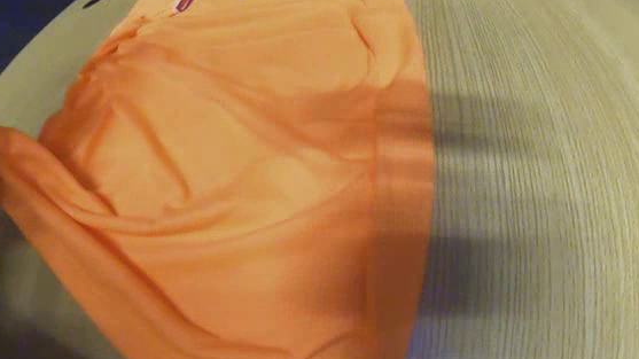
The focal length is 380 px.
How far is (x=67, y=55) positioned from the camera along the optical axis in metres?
0.36

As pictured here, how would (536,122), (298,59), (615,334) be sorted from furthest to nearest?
1. (298,59)
2. (536,122)
3. (615,334)

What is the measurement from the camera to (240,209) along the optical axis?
174mm

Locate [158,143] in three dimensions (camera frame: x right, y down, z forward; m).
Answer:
(-0.095, -0.029, 0.207)

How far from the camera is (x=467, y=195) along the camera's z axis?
164 mm

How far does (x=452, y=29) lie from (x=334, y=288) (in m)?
0.22

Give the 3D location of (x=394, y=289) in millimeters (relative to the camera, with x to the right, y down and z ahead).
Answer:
(31, 51, 143)

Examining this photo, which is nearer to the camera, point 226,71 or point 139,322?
point 139,322

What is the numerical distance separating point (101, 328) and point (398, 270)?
0.15 m

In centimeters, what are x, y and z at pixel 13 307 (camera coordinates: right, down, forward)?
(-21.3, 8.0, 17.3)

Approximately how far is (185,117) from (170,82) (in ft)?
0.16

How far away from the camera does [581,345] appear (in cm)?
11.6

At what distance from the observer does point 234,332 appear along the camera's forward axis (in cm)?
14.2

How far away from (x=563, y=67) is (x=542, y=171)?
115mm

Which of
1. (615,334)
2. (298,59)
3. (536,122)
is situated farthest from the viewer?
(298,59)

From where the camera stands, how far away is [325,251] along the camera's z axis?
0.16 metres

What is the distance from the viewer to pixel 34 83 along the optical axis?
1.132 ft

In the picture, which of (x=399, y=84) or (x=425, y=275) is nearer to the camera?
(x=425, y=275)

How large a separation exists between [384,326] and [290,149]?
0.353 feet

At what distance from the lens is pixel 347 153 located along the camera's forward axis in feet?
0.60

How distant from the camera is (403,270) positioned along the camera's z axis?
0.15 metres

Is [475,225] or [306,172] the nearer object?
[475,225]

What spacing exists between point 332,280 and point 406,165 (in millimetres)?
72
